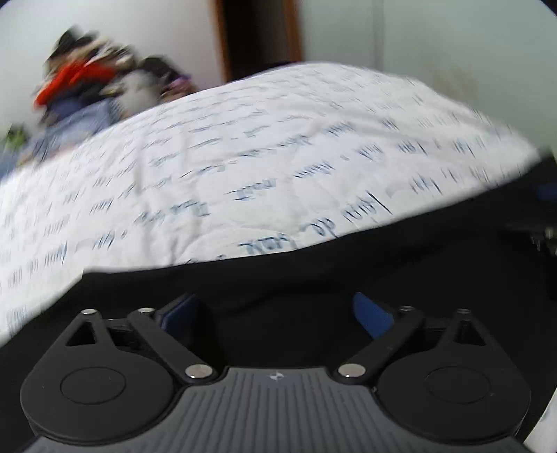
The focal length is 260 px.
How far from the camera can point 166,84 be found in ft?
6.266

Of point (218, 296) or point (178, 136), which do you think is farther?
point (178, 136)

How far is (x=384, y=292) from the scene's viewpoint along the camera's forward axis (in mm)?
139

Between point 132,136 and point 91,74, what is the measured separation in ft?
5.915

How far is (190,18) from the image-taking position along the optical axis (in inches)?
69.58

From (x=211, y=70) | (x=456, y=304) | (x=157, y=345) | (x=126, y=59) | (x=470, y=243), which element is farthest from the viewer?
(x=211, y=70)

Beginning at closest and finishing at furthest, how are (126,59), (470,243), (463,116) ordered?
(470,243) < (463,116) < (126,59)

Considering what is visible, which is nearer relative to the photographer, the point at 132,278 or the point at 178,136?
the point at 132,278

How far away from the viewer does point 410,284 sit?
13.9cm

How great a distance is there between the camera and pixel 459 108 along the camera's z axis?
0.977 ft

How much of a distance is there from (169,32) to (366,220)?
271.4 centimetres

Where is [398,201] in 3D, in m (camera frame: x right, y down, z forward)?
(0.100, -0.026, 0.195)

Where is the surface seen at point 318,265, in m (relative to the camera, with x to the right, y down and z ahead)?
(0.025, 0.020, 0.155)

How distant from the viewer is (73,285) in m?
0.149

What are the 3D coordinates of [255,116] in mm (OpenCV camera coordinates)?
(-31, -175, 364)

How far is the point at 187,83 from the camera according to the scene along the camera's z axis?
2.003m

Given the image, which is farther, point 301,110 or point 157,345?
point 301,110

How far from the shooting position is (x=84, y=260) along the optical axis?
0.190 metres

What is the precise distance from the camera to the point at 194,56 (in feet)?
6.757

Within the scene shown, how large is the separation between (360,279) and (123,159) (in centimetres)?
37.1

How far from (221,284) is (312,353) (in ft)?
0.225

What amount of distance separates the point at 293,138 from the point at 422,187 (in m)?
0.158

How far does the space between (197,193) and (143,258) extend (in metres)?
0.084
